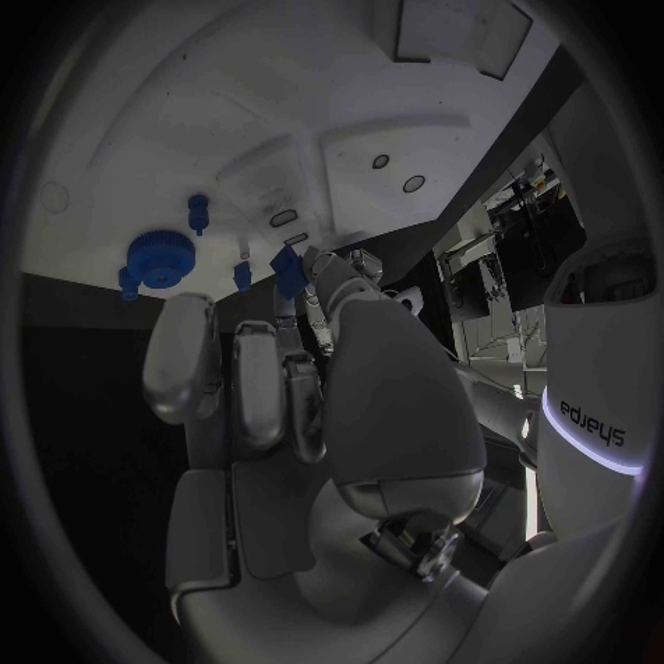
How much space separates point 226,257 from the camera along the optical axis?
0.176 metres

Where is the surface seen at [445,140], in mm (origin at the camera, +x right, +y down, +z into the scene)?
(84, -112, 95)

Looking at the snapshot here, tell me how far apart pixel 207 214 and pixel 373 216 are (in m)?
0.161

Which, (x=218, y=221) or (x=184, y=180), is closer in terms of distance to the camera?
(x=184, y=180)

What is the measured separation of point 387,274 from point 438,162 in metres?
0.396

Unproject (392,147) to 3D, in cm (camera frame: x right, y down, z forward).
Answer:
(4.2, -9.9, 9.9)

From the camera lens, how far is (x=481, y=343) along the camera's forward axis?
3.205m

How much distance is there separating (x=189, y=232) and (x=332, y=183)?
0.390 ft

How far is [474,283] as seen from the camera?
1.191 m

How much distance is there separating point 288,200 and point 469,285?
1.607m

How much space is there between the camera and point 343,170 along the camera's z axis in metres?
0.113

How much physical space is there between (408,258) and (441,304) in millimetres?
1184

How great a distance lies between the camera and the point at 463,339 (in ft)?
12.005

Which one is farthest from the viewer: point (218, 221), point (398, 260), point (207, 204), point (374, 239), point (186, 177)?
point (398, 260)

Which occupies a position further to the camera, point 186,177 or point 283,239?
point 283,239

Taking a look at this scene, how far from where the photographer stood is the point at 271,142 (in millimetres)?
83

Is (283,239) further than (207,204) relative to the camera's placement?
Yes

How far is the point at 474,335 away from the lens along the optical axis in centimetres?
337.6

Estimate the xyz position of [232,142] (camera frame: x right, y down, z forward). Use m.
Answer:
(-0.054, -0.083, 0.073)

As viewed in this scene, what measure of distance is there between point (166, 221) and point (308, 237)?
135 millimetres

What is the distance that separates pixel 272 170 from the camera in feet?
0.310

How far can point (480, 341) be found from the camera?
323.1 cm

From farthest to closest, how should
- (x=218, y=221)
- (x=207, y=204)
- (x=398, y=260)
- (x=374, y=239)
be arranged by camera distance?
(x=398, y=260) > (x=374, y=239) > (x=218, y=221) > (x=207, y=204)
